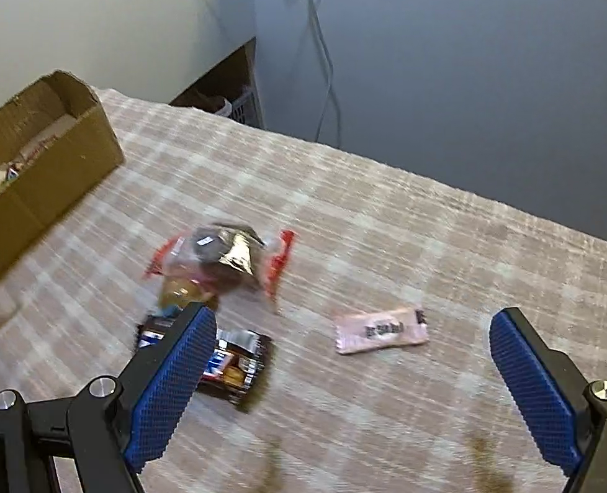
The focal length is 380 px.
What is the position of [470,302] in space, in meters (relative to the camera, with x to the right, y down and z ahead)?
(0.096, 0.035, 0.207)

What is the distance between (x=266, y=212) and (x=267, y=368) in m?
0.109

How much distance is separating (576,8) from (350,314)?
539mm

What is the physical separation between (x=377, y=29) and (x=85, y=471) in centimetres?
68.2

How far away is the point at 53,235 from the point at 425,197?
0.988 ft

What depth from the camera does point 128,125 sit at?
1.135 feet

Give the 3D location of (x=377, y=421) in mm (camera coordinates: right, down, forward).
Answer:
(35, 90, 179)

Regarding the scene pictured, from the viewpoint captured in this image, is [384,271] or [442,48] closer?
[384,271]

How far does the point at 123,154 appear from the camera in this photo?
0.312 metres

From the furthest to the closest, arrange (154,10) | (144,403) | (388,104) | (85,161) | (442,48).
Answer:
(388,104)
(442,48)
(154,10)
(85,161)
(144,403)

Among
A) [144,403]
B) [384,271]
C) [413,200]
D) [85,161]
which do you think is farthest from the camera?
[85,161]

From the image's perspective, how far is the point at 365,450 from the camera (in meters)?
0.171

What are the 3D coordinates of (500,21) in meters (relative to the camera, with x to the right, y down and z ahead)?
(0.293, -0.338, 0.447)

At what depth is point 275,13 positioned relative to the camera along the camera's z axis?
64.5 cm

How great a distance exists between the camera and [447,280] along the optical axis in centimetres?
21.8

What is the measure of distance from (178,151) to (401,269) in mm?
210

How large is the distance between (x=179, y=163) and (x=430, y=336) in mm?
233

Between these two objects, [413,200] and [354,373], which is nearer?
[354,373]

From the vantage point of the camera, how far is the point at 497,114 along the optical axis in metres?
0.573

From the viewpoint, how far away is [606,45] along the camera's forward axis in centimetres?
37.1

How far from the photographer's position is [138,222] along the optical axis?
271mm

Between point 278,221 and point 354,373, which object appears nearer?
point 354,373

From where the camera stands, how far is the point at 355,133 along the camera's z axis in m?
0.783
